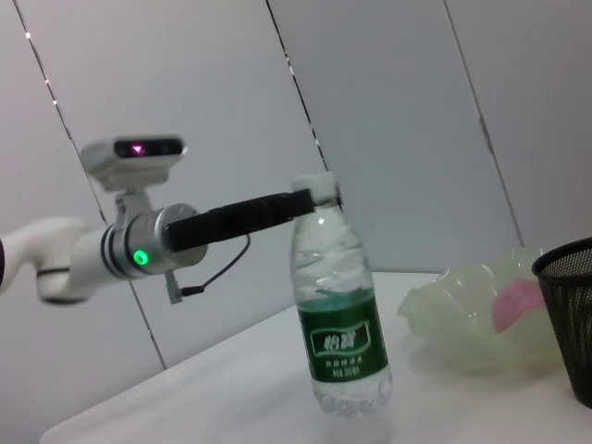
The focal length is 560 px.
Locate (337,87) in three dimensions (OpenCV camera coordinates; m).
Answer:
(0.058, -0.224, 0.924)

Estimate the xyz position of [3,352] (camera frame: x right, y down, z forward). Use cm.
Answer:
(-43.1, 18.7, 81.4)

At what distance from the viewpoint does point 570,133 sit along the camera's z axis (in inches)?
23.28

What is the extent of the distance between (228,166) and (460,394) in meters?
0.60

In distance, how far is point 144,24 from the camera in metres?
0.92

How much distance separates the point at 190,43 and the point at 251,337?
502 millimetres

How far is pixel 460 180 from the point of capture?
75.8cm

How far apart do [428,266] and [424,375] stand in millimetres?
345

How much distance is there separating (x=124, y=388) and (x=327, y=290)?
0.59 metres

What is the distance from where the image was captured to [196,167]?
95.1 centimetres

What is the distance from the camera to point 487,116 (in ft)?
2.22

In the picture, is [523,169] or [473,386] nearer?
[473,386]

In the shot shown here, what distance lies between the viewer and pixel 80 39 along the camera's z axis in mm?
874

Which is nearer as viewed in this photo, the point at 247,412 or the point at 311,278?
the point at 311,278

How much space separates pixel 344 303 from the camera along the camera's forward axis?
416 millimetres

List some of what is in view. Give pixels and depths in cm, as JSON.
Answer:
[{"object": "plate", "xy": [462, 318], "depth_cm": 62.4}, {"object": "holder", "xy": [568, 314], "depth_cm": 39.6}]

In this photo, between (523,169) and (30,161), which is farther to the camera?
(30,161)

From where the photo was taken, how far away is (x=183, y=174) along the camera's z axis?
3.086ft
